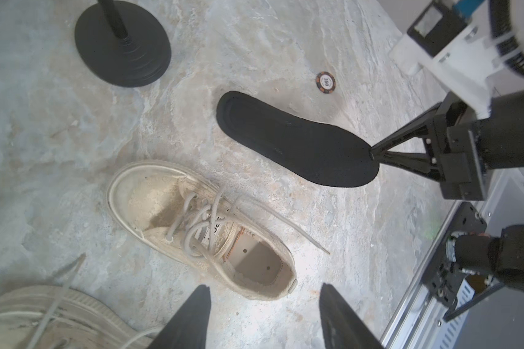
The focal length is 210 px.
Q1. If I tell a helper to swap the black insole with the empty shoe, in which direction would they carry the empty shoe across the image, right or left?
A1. Right.

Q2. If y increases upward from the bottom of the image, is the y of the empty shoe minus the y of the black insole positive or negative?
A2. Negative.

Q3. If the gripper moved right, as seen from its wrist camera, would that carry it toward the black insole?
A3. Yes.

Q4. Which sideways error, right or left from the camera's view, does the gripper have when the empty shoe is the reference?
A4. Right.

